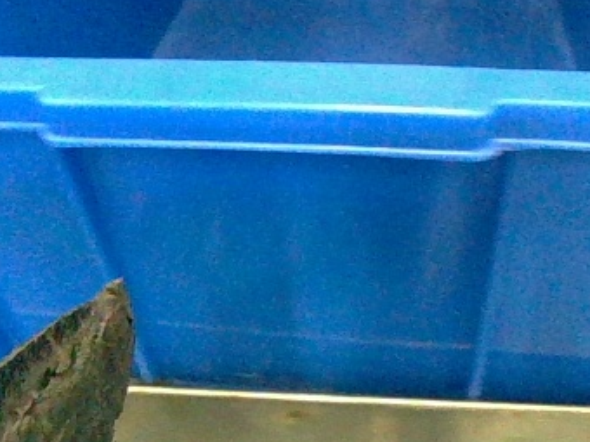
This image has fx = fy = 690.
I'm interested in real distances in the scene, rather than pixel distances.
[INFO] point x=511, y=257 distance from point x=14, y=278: 6.9 inches
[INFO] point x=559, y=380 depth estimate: 10.3 inches
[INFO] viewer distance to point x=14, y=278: 10.3 inches
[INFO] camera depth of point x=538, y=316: 9.2 inches
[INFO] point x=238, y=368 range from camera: 11.4 inches
